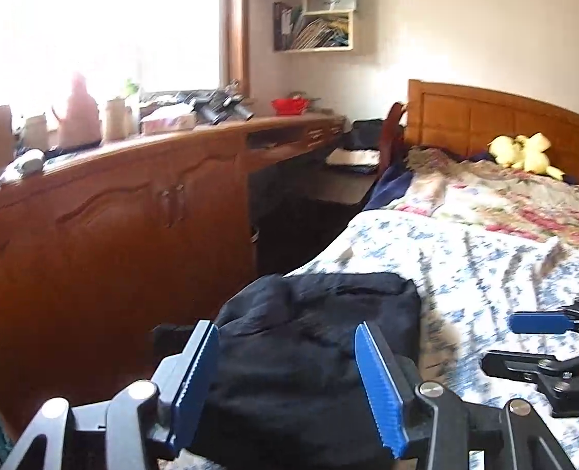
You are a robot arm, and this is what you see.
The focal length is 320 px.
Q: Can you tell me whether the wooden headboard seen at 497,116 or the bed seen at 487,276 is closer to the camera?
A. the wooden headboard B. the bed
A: B.
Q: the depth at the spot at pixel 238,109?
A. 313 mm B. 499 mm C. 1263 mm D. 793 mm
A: C.
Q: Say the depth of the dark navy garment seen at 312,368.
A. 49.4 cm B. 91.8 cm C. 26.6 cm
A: C.
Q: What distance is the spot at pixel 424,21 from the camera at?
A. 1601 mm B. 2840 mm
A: A.
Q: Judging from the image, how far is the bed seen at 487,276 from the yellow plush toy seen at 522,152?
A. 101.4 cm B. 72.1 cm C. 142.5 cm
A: C.
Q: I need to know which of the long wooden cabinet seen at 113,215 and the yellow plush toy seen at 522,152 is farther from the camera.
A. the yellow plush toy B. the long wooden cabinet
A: A.
